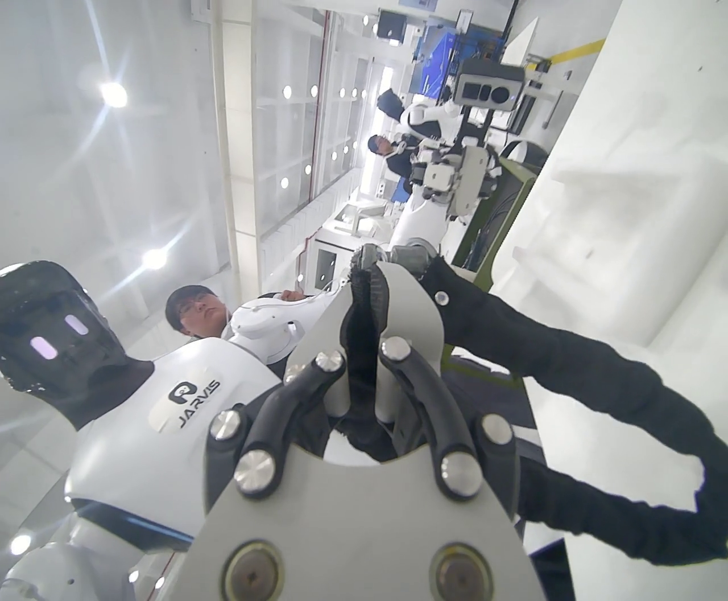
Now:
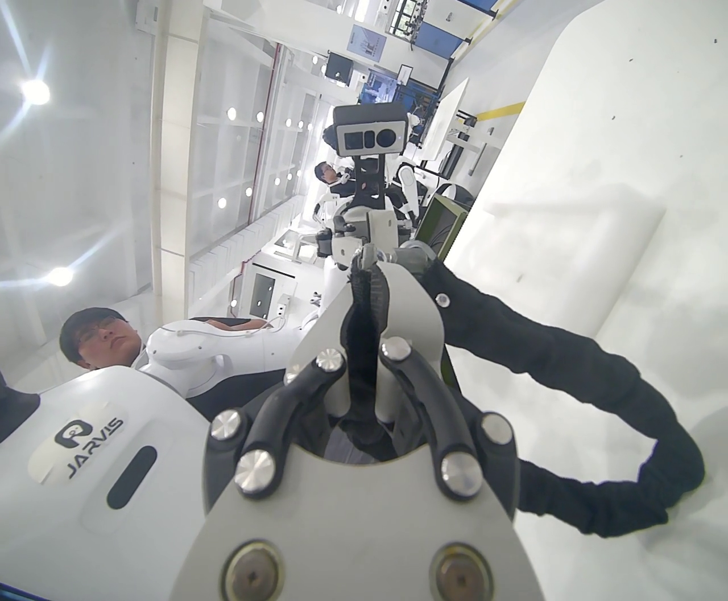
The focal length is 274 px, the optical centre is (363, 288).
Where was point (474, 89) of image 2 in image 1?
[546, 28]
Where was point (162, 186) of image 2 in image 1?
[231, 172]
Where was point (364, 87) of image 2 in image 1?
[419, 42]
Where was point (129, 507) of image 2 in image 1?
hidden
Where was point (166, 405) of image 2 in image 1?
[251, 370]
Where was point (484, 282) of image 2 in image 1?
[550, 257]
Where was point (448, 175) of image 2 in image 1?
[518, 130]
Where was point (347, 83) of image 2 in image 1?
[401, 40]
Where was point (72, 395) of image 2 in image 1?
[179, 362]
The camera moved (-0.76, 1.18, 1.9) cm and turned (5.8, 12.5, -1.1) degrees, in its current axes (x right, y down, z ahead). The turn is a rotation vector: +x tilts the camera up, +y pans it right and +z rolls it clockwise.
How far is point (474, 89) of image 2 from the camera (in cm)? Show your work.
In image 1: (546, 28)
Lens distortion: too large to triangulate
Depth by eye: about 348.3 cm
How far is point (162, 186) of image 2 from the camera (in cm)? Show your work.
In image 1: (231, 172)
Lens distortion: too large to triangulate
Depth by eye: about 333.9 cm
